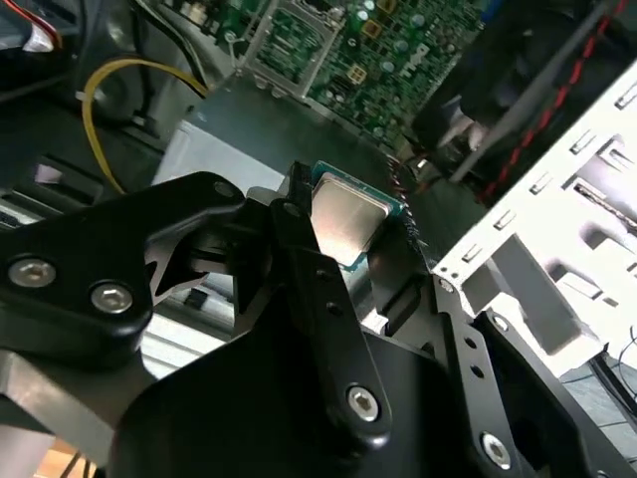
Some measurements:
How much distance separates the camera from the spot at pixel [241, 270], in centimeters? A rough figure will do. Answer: 11 centimeters
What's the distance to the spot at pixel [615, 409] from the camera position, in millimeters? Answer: 1983 millimeters
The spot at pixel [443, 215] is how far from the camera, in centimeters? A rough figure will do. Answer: 24 centimeters
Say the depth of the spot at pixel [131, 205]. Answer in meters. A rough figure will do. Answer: 0.09 meters
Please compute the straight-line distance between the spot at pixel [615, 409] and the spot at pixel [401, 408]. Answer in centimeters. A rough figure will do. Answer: 257 centimeters
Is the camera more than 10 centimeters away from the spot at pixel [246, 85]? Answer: Yes
